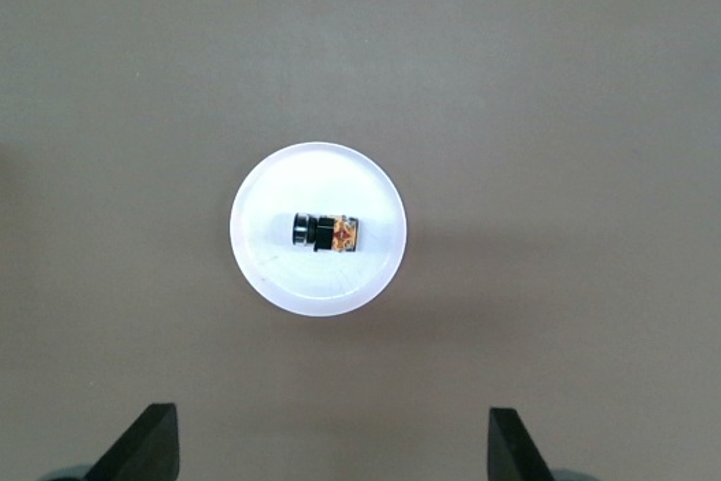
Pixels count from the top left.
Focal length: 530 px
### Say how far the tool tip is from the plate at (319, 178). A rough figure will do. Don't use digits.
Forty-two centimetres

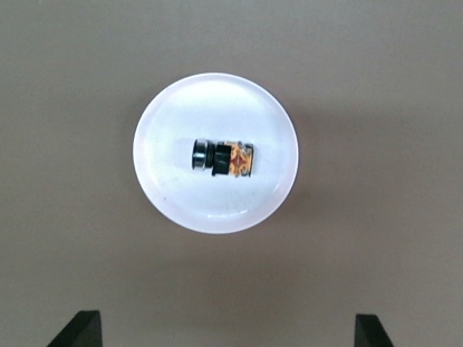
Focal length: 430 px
### Say how far the tool tip is from the plate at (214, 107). A rough figure will do. Don't use digits.
Thirty-five centimetres

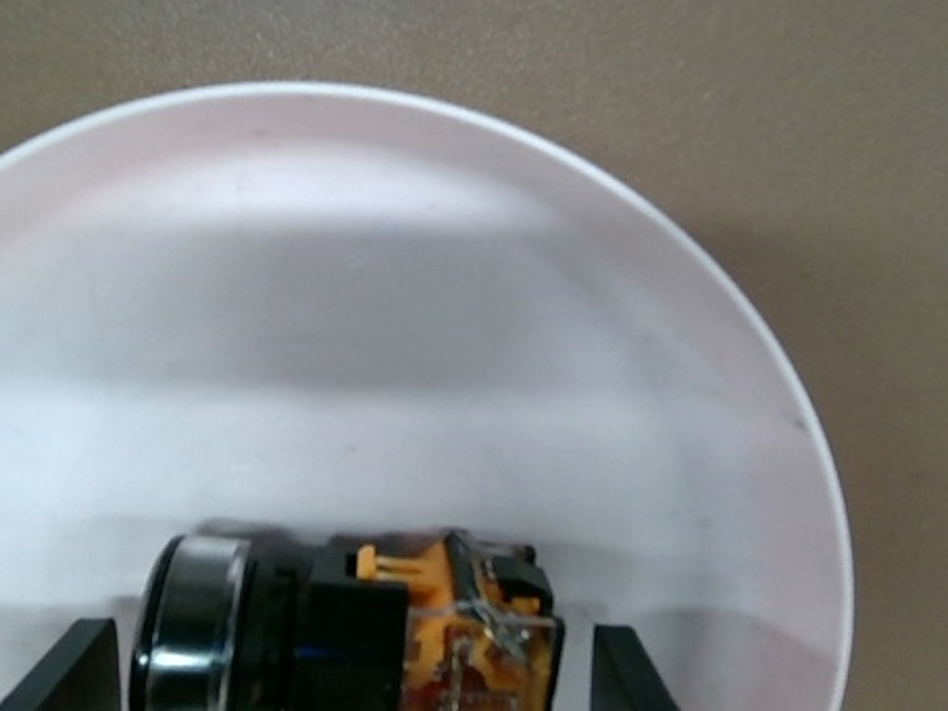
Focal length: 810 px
### Say how far the tool tip is from the plate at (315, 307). A rough figure will do. Don't use digits.
Seven centimetres

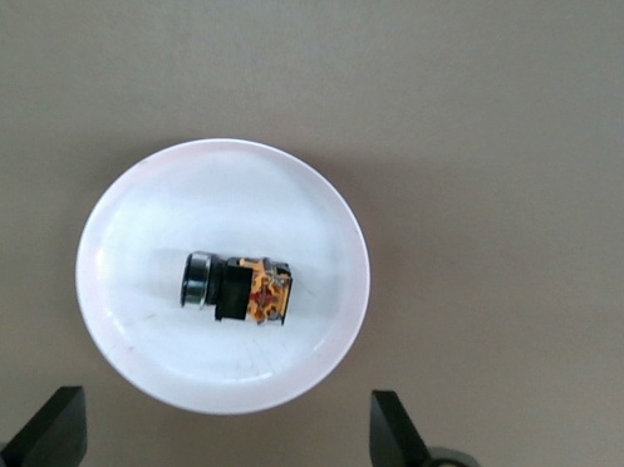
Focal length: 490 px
### Say how far the tool tip is from the plate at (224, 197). A rough figure will do. Don't use digits.
Seventeen centimetres

